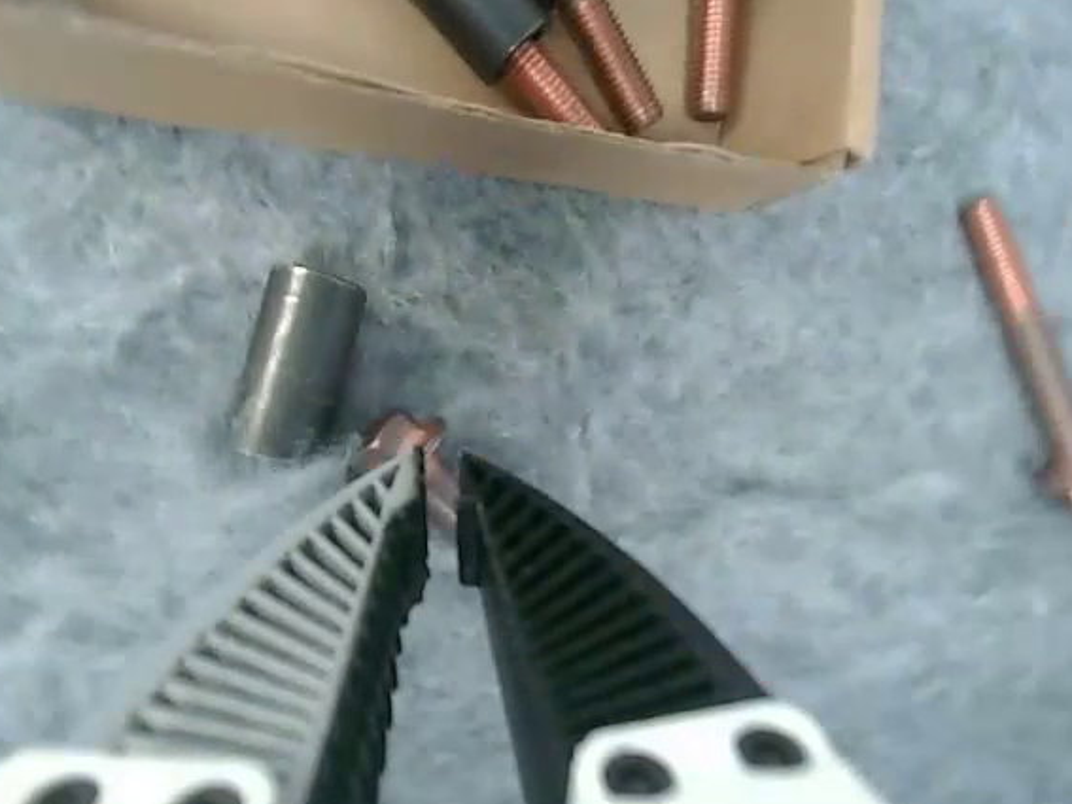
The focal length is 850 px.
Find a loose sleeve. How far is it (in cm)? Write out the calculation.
Position in the image: (295, 360)
Endpoints: (272, 457), (322, 273)
Apparent size = √((322 − 272)² + (457 − 273)²) = 191 px
Actual size ≈ 3.2 cm
Depth = focal length × actual size ÷ apparent size = 850 × 3.2 ÷ 191 = 14.2 cm
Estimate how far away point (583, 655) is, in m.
0.09
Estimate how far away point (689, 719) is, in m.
0.07
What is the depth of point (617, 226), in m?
0.17
